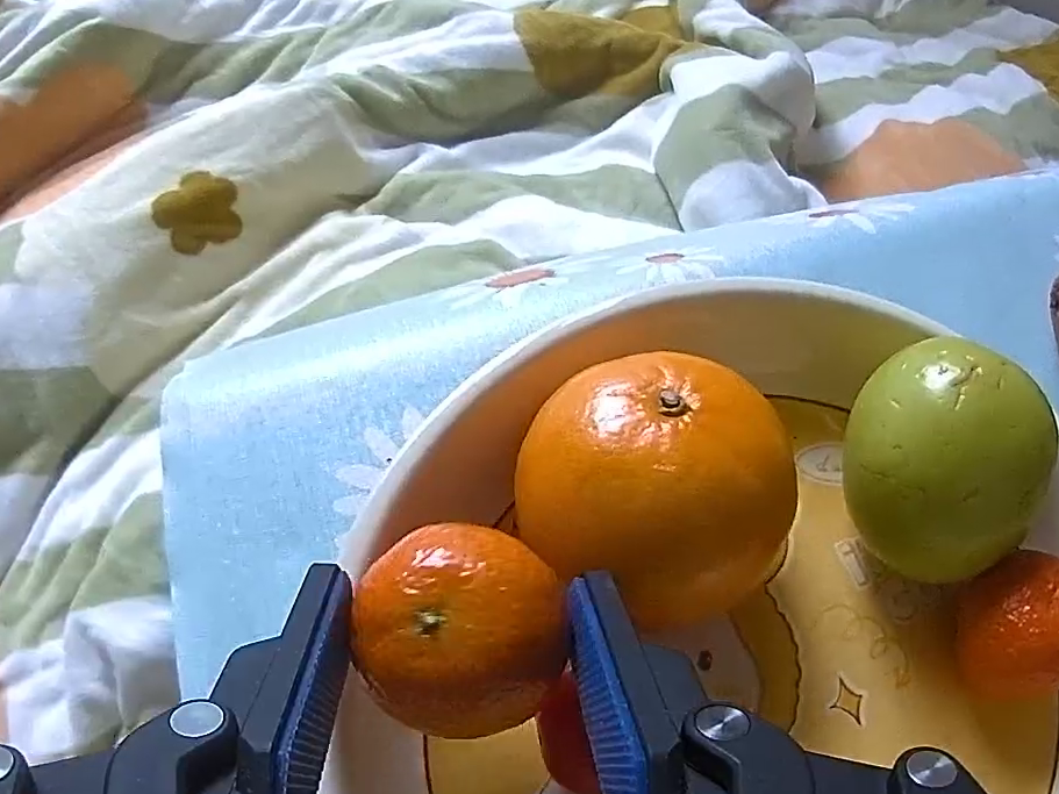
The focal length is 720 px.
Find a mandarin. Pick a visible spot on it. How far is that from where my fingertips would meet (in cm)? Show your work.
Where the fingertips would meet: pixel (462, 590), depth ≈ 13.1 cm
Mandarin: pixel (453, 627), depth ≈ 9.6 cm
Ahead = object depth − fingertip depth = 9.6 − 13.1 = -3.5 cm
Right of the fingertips ≈ -0.1 cm
Down from the fingertips ≈ -0.4 cm
Total distance = √(ahead² + right² + down²) = √((-3.5)² + (-0.1)² + (-0.4)²) = 3.5 cm
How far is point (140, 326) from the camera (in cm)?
45.1
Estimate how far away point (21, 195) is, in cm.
49.8
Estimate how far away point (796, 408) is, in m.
0.18
